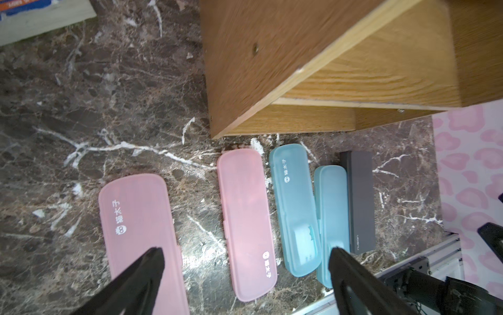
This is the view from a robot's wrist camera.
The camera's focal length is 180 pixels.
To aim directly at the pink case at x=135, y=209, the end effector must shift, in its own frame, down.
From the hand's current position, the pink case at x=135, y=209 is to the left.
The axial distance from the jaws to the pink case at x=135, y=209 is 0.104 m.
